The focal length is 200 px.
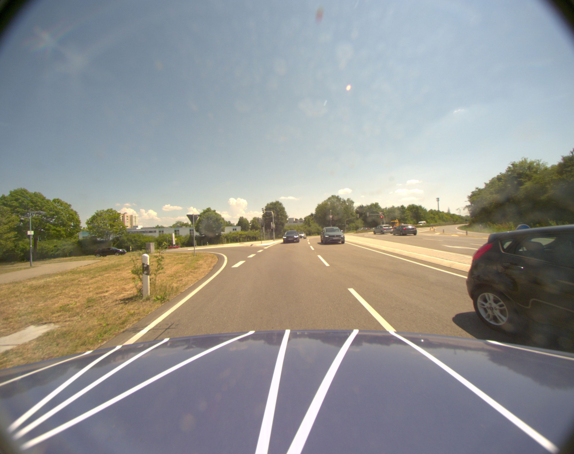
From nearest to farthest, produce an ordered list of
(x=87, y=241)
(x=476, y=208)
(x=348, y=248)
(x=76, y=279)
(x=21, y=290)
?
(x=21, y=290) < (x=76, y=279) < (x=348, y=248) < (x=476, y=208) < (x=87, y=241)

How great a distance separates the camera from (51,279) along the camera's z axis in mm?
8276

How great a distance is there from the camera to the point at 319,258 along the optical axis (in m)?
10.6

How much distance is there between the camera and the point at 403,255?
9867 millimetres

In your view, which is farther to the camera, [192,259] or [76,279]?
[192,259]

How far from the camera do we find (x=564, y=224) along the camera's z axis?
2113cm

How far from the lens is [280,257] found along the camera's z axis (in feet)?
40.1

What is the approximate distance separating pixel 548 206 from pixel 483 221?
19.8m

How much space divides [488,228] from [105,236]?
8437cm

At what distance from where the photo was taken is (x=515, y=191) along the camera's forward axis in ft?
100

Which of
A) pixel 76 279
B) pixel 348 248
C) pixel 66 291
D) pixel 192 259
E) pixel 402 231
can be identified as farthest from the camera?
pixel 402 231

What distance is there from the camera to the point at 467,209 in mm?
44494

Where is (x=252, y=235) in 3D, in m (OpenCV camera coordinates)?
(-11.61, 2.06, 66.20)

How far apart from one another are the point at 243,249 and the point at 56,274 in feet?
38.9

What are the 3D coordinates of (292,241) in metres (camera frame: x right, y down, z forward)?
(0.53, 1.39, 23.66)

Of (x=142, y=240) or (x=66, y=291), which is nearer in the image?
(x=66, y=291)

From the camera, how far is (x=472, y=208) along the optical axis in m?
44.1

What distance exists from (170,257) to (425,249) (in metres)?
18.7

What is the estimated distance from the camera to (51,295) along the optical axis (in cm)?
592

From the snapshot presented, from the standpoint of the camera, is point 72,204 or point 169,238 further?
point 169,238

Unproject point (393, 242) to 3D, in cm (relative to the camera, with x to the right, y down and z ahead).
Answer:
(1043, 126, 1990)

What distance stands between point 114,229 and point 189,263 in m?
57.6

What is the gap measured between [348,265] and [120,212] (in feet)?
228
